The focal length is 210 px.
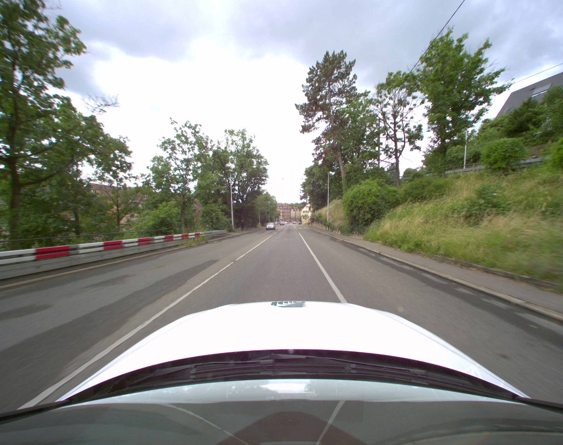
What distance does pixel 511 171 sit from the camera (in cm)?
1444

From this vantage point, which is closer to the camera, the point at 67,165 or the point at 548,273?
the point at 548,273

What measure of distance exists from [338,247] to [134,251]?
34.5 feet

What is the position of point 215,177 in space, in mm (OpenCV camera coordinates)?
(-8477, -5300, 25668)

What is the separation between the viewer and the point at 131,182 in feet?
82.9

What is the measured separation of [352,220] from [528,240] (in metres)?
14.0

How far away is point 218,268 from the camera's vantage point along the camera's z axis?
6836mm

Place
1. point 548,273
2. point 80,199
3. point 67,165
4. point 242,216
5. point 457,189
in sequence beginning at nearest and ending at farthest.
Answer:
1. point 548,273
2. point 67,165
3. point 457,189
4. point 80,199
5. point 242,216

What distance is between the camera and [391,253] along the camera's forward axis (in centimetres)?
933

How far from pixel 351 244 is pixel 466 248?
7835mm

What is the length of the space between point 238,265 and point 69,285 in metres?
4.23

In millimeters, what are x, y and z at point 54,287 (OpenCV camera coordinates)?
(-5551, 1561, 5064)

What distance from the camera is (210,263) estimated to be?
25.8 feet

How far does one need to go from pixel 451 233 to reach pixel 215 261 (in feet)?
31.9

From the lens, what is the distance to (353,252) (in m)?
10.4

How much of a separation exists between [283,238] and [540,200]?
15.4 meters

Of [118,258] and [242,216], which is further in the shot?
[242,216]

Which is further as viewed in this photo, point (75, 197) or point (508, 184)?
point (75, 197)

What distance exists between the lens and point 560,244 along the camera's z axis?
5.75 meters

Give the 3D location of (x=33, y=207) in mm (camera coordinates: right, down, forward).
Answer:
(-21044, -1100, 17618)

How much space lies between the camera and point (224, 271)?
6428 mm

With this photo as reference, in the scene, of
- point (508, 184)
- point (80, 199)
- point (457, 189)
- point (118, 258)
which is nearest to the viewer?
point (118, 258)

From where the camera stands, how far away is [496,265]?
5811 mm
